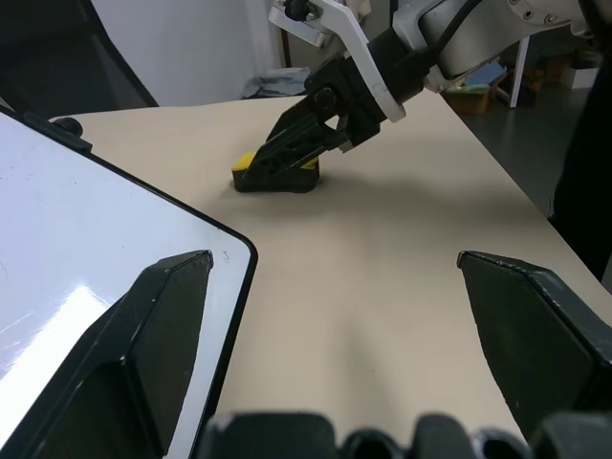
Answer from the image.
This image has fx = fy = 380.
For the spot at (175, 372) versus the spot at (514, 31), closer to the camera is the spot at (175, 372).
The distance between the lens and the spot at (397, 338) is 18.4 cm.
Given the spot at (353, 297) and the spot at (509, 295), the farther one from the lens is the spot at (353, 297).
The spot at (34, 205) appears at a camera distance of 14.7 cm.
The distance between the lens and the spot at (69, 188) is 16.1 cm.
